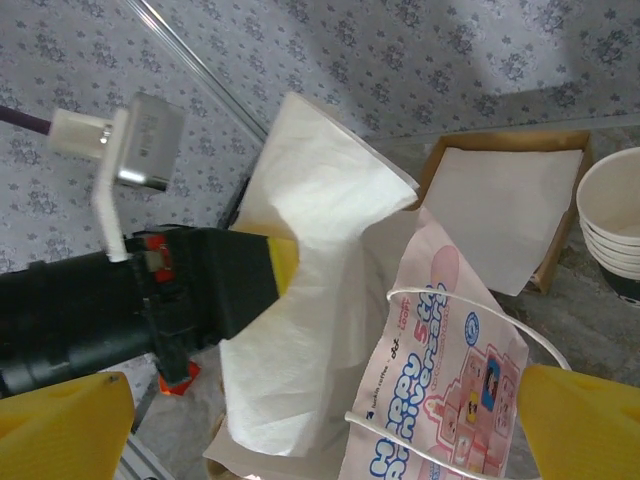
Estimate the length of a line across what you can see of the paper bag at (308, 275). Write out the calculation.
Actual size ≈ 18.9 cm
Edge pixels: (263, 452), (346, 130)
Size in pixels = √((346 − 263)² + (452 − 130)²) = 333 px
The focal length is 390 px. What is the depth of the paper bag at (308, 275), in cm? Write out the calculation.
Distance = focal length × actual size ÷ size in pixels = 390 × 18.9 ÷ 333 = 22.1 cm
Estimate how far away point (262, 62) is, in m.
0.782
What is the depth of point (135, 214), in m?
0.794
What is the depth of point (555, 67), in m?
0.541
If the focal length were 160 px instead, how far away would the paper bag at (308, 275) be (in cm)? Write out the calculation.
Distance = focal length × actual size ÷ size in pixels = 160 × 18.9 ÷ 333 = 9.1 cm
